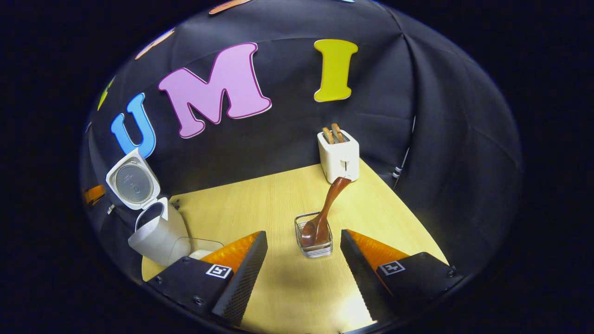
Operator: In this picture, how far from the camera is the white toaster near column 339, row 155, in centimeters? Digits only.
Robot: 47
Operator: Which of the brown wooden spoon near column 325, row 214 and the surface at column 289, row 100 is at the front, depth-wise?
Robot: brown wooden spoon near column 325, row 214
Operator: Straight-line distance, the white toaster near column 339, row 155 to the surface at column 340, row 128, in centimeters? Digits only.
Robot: 21
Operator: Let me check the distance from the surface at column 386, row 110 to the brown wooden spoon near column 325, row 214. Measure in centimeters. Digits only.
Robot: 56
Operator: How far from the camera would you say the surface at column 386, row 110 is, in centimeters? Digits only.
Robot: 51
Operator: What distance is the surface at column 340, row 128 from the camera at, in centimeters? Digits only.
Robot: 61
